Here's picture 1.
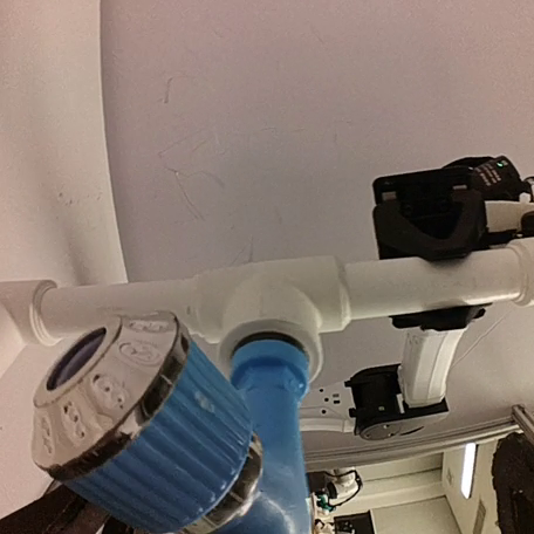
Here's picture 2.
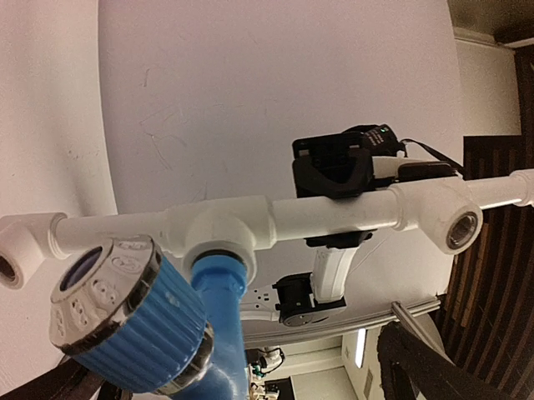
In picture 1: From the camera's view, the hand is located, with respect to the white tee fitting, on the right.
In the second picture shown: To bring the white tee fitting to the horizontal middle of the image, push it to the right.
